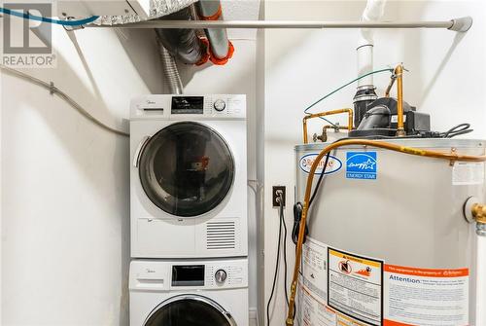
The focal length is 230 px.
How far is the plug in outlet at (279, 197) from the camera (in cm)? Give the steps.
Endpoints: (278, 185), (278, 207)
Real size ≈ 14.1 cm
Size in pixels = 207 − 185 = 22 px
Depth = focal length × real size ÷ size in pixels = 230 × 14.1 ÷ 22 = 147.4 cm
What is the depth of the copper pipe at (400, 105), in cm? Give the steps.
Endpoints: (399, 64), (400, 136)
Real size ≈ 26.1 cm
Size in pixels = √((400 − 399)² + (136 − 64)²) = 72 px
Depth = focal length × real size ÷ size in pixels = 230 × 26.1 ÷ 72 = 83.4 cm
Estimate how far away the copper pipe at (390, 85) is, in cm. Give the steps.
Endpoints: (394, 73), (386, 97)
Real size ≈ 10.0 cm
Size in pixels = √((394 − 386)² + (97 − 73)²) = 25 px
Depth = focal length × real size ÷ size in pixels = 230 × 10.0 ÷ 25 = 92.0 cm
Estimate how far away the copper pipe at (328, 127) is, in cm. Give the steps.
Endpoints: (302, 129), (353, 122)
Real size ≈ 26.3 cm
Size in pixels = √((353 − 302)² + (129 − 122)²) = 51 px
Depth = focal length × real size ÷ size in pixels = 230 × 26.3 ÷ 51 = 118.6 cm
